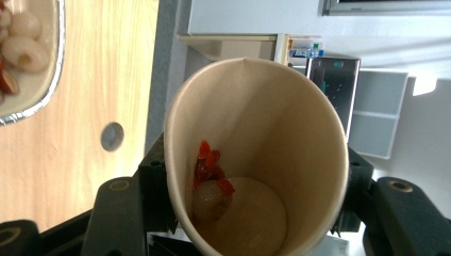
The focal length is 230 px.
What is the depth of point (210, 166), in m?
0.119
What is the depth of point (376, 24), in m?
1.173
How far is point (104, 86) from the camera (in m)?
0.352
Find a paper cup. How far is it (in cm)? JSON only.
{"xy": [248, 106], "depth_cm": 11.5}
